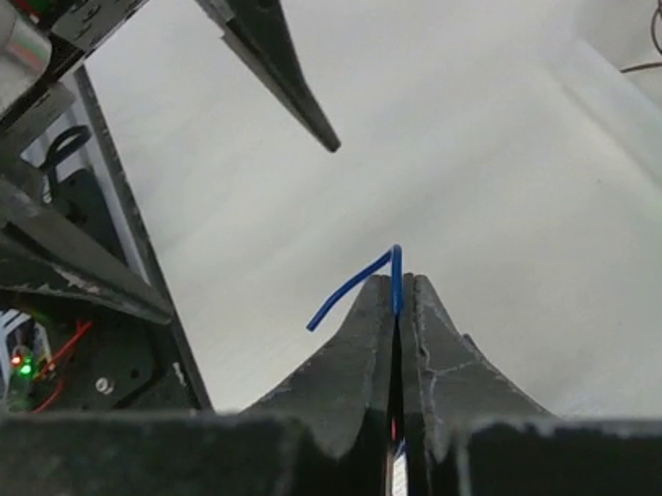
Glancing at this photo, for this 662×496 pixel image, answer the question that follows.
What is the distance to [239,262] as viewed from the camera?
481mm

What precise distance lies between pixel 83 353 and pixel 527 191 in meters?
0.311

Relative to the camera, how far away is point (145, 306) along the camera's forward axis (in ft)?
0.861

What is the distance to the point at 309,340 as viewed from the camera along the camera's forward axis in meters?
0.436

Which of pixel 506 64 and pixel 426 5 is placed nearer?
pixel 506 64

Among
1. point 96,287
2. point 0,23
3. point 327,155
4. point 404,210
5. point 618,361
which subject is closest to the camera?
point 0,23

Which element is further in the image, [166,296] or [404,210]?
[166,296]

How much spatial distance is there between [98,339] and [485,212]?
0.272 meters

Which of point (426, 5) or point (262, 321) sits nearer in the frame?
point (262, 321)

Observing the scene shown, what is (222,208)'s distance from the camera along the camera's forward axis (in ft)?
1.660

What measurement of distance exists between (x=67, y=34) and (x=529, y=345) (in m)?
0.279

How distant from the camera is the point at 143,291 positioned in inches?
10.47

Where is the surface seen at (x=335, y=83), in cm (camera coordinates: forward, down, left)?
(50.5, -11.9, -0.5)

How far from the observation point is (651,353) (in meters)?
0.346

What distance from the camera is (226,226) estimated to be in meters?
0.498

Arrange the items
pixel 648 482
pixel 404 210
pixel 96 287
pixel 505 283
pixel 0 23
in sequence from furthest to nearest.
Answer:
pixel 404 210 → pixel 505 283 → pixel 96 287 → pixel 0 23 → pixel 648 482

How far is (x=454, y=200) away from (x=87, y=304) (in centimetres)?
25.6

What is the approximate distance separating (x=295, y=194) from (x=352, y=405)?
0.406m

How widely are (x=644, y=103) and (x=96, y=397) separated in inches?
14.90

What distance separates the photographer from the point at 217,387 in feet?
1.482

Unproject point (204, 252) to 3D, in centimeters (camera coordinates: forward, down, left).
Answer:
(49.7, 0.3, 8.6)

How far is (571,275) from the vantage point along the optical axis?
37.9 centimetres

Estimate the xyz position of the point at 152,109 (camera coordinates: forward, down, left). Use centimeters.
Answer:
(57.7, -11.2, 14.2)
